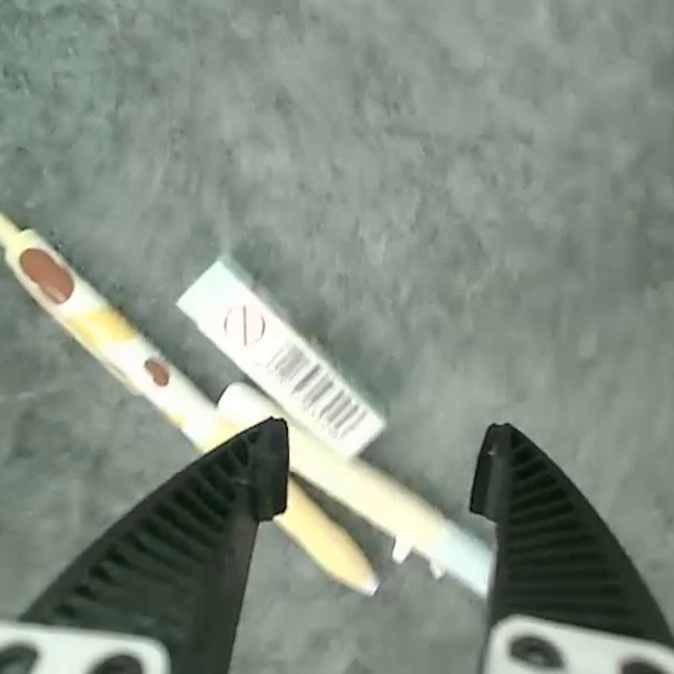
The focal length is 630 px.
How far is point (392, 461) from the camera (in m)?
0.184
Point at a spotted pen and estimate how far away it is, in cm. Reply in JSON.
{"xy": [110, 325], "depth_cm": 16.5}
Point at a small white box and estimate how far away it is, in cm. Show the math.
Pixel: (282, 360)
Opposite edges: (200, 278), (365, 447)
Apparent span = sqrt((365 - 200)^2 + (447 - 278)^2) = 236 px
Physical span ≈ 6.4 cm
Depth = focal length * physical span / apparent span = 630 * 6.4 / 236 = 17.1 cm
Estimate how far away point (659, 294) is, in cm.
17.5
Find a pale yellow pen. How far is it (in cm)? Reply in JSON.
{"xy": [350, 485], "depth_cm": 17.6}
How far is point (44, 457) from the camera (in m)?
0.181
